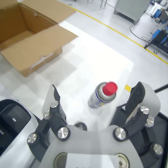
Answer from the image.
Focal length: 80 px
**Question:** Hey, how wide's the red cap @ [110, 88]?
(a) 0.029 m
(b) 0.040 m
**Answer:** (b) 0.040 m

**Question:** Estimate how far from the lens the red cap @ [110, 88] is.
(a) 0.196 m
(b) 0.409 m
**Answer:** (a) 0.196 m

